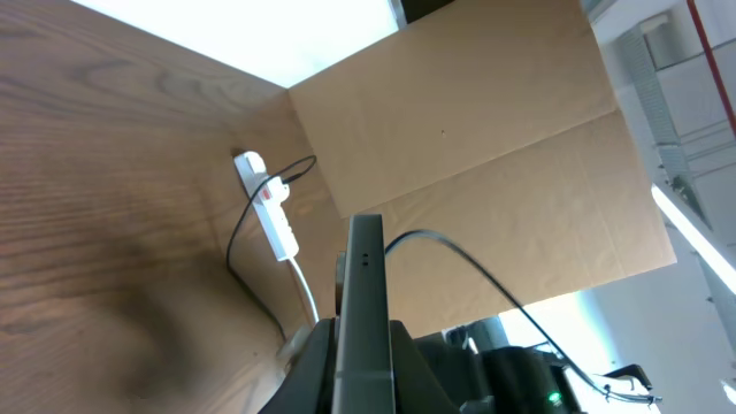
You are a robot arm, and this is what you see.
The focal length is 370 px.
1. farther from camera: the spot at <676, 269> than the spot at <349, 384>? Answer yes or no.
Yes.
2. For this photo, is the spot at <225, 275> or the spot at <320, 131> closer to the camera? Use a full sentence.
When the spot at <225, 275> and the spot at <320, 131> are compared by distance to the camera, the closer is the spot at <225, 275>.
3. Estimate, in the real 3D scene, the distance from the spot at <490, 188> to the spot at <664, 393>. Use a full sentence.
Going straight from the spot at <490, 188> to the spot at <664, 393> covers 374.7 cm.
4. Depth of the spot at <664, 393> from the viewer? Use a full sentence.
Seen from the camera, the spot at <664, 393> lies at a depth of 334.7 cm.
